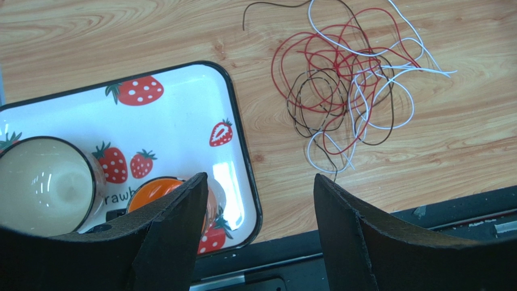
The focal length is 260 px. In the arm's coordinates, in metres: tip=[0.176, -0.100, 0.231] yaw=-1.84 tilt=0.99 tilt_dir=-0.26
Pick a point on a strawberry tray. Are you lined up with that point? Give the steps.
Strawberry tray: at (182, 109)
Where the gripper would land if lowered straight down: (261, 179)
Error right in the picture ≈ -0.116 m
Error up in the picture ≈ 0.098 m
Picture right, in the arm's axes = (cos(yaw), sin(yaw)) = (cos(-1.84), sin(-1.84)) = (-0.266, -0.964)
Picture up, in the arm's axes = (-sin(yaw), cos(yaw)) = (0.964, -0.266)
Move = error right · picture right + error up · picture up = -0.116 · (-0.266, -0.964) + 0.098 · (0.964, -0.266) = (0.125, 0.086) m
Target = tip + move = (0.176, -0.100) + (0.125, 0.086) = (0.301, -0.014) m
Distance to move = √(0.125² + 0.086²) = 0.152 m
Lined up (within 0.02 m)? 0.152 ≥ 0.02, so no
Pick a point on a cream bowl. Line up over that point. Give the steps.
Cream bowl: at (45, 182)
Where the gripper would land if lowered straight down: (261, 179)
Error right in the picture ≈ -0.287 m
Error up in the picture ≈ -0.009 m
Picture right, in the arm's axes = (cos(yaw), sin(yaw)) = (cos(-1.84), sin(-1.84)) = (-0.266, -0.964)
Picture up, in the arm's axes = (-sin(yaw), cos(yaw)) = (0.964, -0.266)
Move = error right · picture right + error up · picture up = -0.287 · (-0.266, -0.964) + (-0.009) · (0.964, -0.266) = (0.068, 0.279) m
Target = tip + move = (0.176, -0.100) + (0.068, 0.279) = (0.244, 0.179) m
Distance to move = √(0.068² + 0.279²) = 0.287 m
Lined up before moving (within 0.02 m)? 0.287 ≥ 0.02, so no
